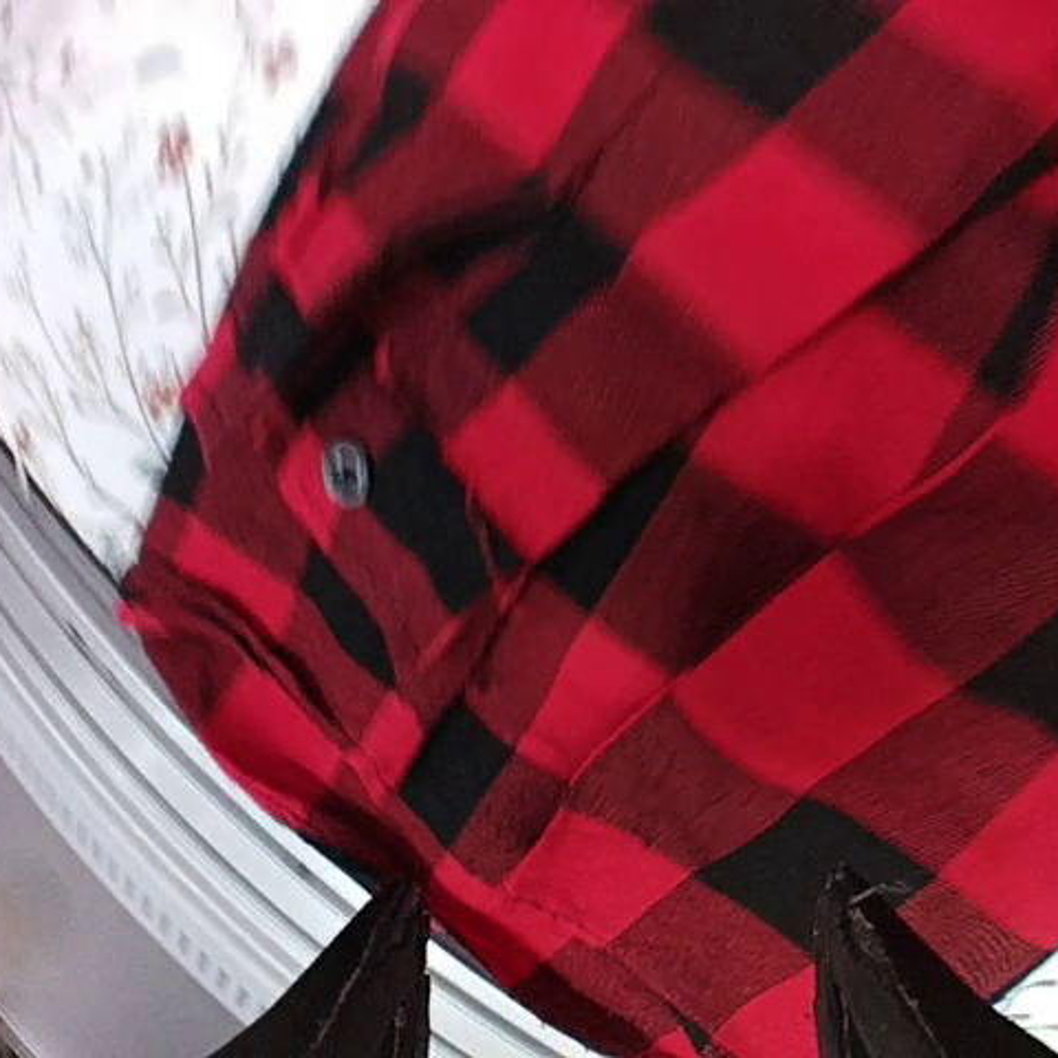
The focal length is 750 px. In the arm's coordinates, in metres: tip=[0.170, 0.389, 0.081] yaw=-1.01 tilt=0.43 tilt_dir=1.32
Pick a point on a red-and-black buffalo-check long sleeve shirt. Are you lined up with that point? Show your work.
Red-and-black buffalo-check long sleeve shirt: at (814, 375)
Spot straight below the gripper: (697, 758)
Offset right in the image ≈ 0.021 m
Offset up in the image ≈ 0.073 m
Image right, in the arm's axes = (cos(yaw), sin(yaw)) = (cos(-1.01), sin(-1.01)) = (0.532, -0.847)
Image up, in the arm's axes = (-sin(yaw), cos(yaw)) = (0.847, 0.532)
Move = offset right × image right + offset up × image up = 0.021 × (0.532, -0.847) + 0.073 × (0.847, 0.532) = (0.073, 0.021) m
Target = tip + move = (0.170, 0.389) + (0.073, 0.021) = (0.243, 0.410) m
Length of the move = √(0.073² + 0.021²) = 0.076 m
Lined up (within 0.02 m)? 0.076 ≥ 0.02, so no
